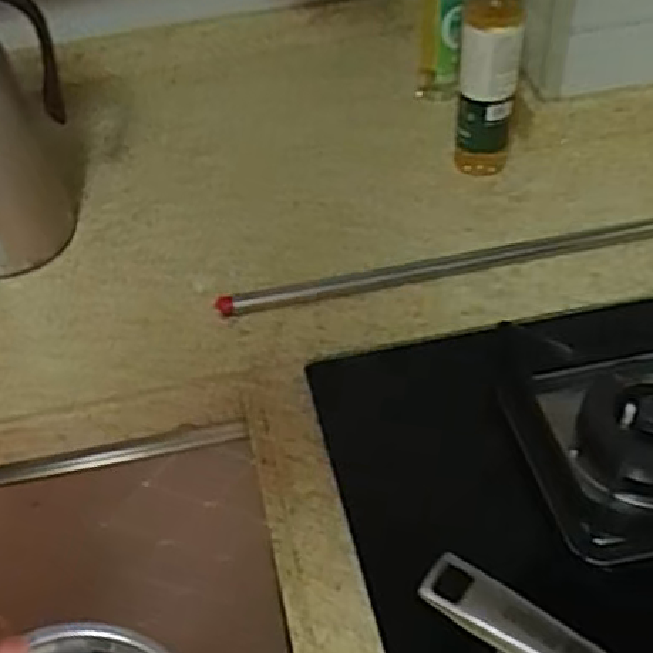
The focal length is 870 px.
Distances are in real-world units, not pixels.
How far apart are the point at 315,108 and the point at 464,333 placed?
46.3cm

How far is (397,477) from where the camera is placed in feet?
2.65

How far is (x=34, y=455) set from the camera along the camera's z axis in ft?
2.48

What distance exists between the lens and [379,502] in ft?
2.67

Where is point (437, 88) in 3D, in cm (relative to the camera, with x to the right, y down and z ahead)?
(13.5, -28.9, 109.8)

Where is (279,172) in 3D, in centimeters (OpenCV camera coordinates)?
(-5.6, -17.9, 103.9)

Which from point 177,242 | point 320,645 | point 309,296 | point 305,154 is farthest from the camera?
point 305,154

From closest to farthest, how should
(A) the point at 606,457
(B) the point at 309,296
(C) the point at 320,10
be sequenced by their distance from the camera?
(A) the point at 606,457 < (B) the point at 309,296 < (C) the point at 320,10

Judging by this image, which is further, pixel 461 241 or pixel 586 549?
pixel 461 241

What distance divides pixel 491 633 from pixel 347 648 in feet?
0.65

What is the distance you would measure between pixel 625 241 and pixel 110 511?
601 mm

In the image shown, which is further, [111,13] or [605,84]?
[111,13]

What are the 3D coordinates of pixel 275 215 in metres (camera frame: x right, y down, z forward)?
(-0.057, -0.119, 0.955)

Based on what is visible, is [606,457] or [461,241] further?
[461,241]

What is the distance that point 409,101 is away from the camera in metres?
1.12

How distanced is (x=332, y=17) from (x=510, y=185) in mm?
442

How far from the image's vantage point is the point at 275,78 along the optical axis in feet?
3.96

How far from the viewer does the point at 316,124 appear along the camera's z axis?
3.586 ft

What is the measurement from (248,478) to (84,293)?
255 millimetres

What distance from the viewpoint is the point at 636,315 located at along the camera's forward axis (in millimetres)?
788

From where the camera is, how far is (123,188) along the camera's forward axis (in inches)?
40.18

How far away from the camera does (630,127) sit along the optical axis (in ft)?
3.31

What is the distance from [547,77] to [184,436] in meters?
0.58
